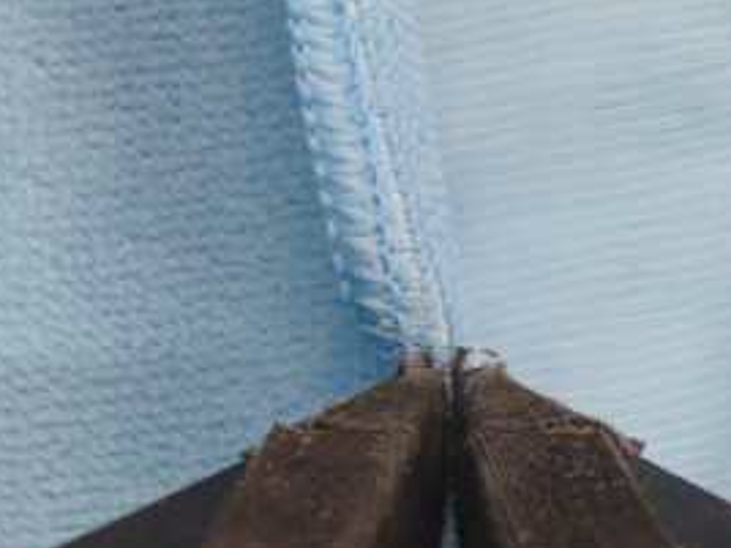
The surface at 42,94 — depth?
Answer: Roughly 183 millimetres
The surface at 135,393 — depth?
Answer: Roughly 178 millimetres
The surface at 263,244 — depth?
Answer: Roughly 179 millimetres
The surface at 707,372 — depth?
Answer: Roughly 183 millimetres
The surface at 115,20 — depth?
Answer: Roughly 183 millimetres
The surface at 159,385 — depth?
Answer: Roughly 178 millimetres
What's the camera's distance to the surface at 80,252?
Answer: Roughly 180 millimetres
